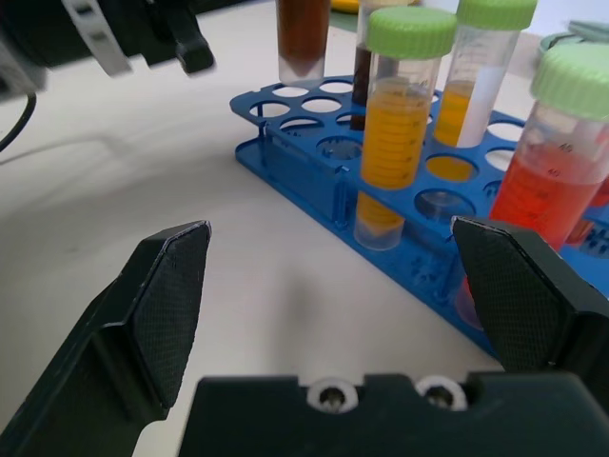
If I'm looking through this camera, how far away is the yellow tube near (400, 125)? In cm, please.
16.4 centimeters.

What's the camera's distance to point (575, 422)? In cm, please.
4.3 centimeters.

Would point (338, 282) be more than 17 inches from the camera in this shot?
No.

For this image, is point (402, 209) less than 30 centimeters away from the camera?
Yes.

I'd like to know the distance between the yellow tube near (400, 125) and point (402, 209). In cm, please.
3.8 centimeters.

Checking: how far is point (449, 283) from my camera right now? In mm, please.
177 millimeters.

